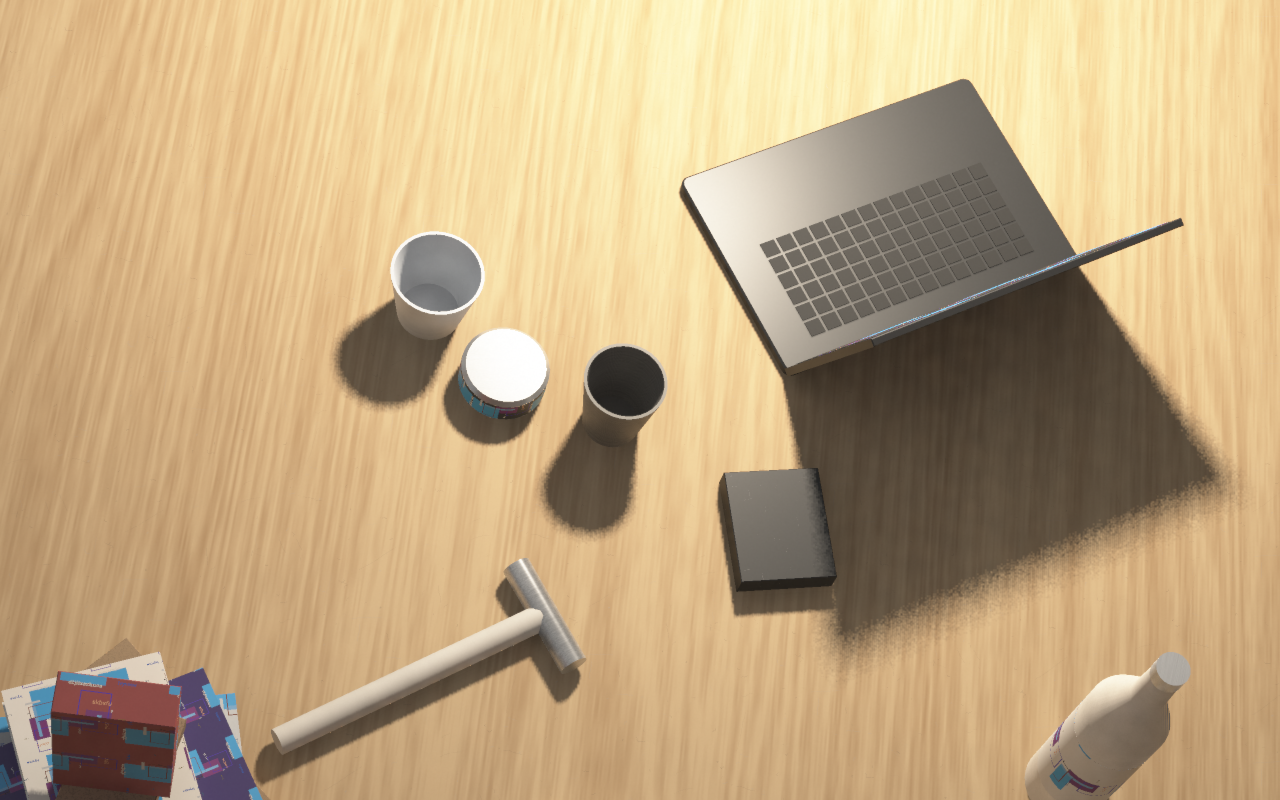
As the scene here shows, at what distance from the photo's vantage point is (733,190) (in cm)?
284.1

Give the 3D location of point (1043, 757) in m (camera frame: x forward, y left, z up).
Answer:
(2.575, -0.367, -0.325)

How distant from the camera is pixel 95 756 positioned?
2272mm

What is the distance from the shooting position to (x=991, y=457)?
277.1cm

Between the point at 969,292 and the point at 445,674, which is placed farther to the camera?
the point at 969,292

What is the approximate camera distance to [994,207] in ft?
9.47

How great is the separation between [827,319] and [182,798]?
818mm

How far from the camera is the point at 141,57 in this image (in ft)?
9.20

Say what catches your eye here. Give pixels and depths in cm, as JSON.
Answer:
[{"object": "can", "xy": [503, 373], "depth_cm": 268.0}, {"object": "hammer", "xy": [447, 661], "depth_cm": 255.3}]

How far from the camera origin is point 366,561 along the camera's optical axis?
2609 millimetres

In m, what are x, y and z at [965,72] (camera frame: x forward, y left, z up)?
(2.969, -0.342, 0.344)

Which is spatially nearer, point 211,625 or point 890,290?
point 211,625

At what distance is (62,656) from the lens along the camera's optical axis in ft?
8.26

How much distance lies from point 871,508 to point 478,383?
39.8 cm

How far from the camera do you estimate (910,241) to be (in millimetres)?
2851

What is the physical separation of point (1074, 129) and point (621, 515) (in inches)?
26.68

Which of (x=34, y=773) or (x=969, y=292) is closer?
(x=34, y=773)

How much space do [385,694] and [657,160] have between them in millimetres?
649
